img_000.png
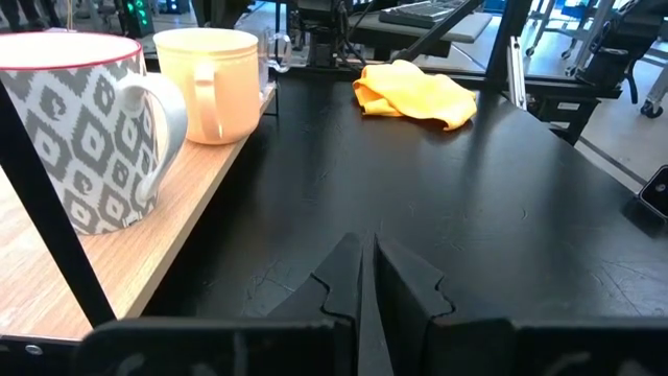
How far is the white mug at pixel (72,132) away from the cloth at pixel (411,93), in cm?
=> 49.1 centimetres
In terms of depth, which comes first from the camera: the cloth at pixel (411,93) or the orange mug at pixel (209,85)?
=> The orange mug
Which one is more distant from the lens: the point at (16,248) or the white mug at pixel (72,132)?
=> The point at (16,248)
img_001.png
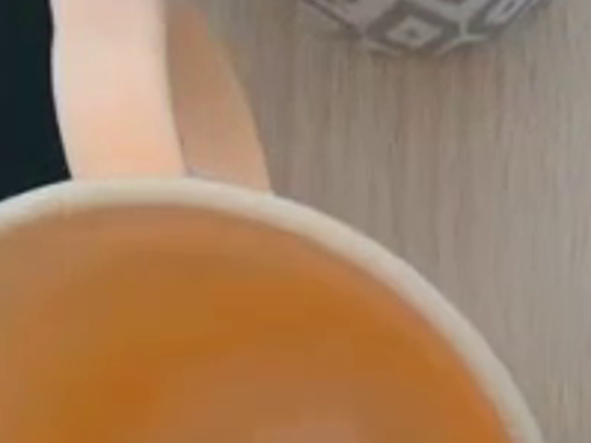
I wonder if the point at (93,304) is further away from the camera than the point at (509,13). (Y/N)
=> N
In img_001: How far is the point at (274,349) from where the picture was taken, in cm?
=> 13.4 centimetres
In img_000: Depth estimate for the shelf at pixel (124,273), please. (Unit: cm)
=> 16.0 centimetres
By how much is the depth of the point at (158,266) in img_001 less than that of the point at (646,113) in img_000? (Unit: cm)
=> 309.4 centimetres
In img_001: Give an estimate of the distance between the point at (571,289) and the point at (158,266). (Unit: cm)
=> 9.1 centimetres
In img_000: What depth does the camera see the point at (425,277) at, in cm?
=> 7.7 centimetres
